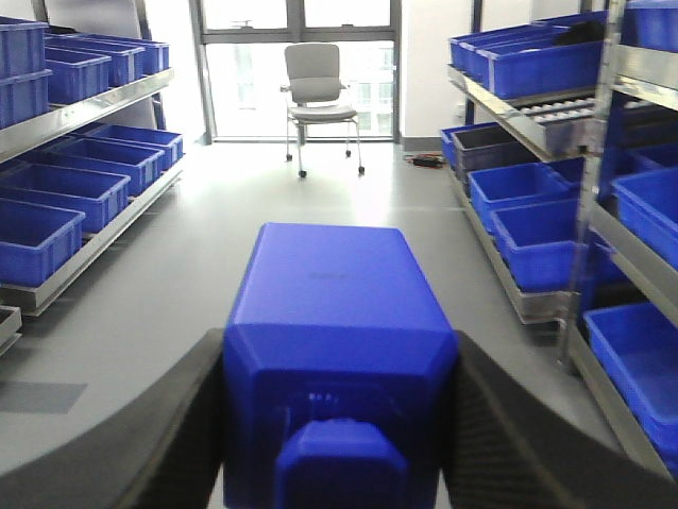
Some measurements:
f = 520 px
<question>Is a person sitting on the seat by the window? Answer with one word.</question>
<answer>No</answer>
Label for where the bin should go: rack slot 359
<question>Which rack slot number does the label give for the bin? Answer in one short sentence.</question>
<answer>The bin should go in rack slot 359.</answer>
<question>I need the actual distance from the blue block at x=339, y=287 to the surface at x=16, y=343, not the on-screen one. A rough figure will do. Write numbers in words.</question>
<answer>Two hundred twenty-one centimetres.</answer>
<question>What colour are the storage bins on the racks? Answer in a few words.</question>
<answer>They are blue.</answer>
<question>which is deeper the chair at x=318, y=79 or the blue block at x=339, y=287</question>
<answer>The chair.</answer>
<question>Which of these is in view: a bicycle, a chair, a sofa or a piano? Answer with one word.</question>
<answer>Chair</answer>
<question>I'd like the distance from the camera to the surface at x=336, y=120. A rough figure will do. Write numbers in words.</question>
<answer>Three hundred eighty-one centimetres.</answer>
<question>Compute the norm of the vector from the chair at x=318, y=79 to the shelf at x=539, y=116. A rough figure will do. Write numbers in words.</question>
<answer>Two hundred sixty-three centimetres.</answer>
